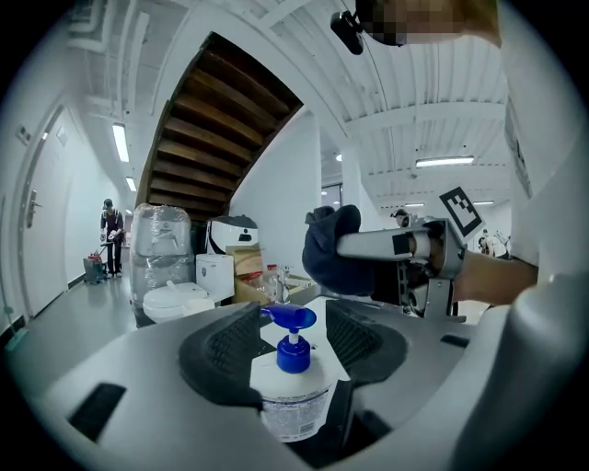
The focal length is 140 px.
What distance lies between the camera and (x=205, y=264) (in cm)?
94.6

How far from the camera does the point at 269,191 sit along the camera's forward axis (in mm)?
1689

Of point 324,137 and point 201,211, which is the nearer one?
point 201,211

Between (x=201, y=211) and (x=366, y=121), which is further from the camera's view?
(x=201, y=211)

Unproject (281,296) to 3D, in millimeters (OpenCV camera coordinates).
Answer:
(-59, 265, 549)

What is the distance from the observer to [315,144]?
52.87 inches

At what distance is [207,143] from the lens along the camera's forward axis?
1262 millimetres

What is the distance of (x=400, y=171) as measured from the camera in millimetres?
2705

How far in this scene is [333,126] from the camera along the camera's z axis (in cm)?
151.7

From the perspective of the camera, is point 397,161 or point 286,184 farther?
point 397,161

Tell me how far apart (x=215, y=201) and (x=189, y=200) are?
428 mm

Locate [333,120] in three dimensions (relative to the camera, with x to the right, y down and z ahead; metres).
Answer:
(0.475, -1.412, 1.403)

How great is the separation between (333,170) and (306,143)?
2423 millimetres

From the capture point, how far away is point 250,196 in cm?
192.7

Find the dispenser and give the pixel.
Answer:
(293, 391)

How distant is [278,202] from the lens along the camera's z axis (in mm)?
1580

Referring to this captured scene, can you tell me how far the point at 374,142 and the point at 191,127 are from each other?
106.23 inches

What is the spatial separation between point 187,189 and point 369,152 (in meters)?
3.19
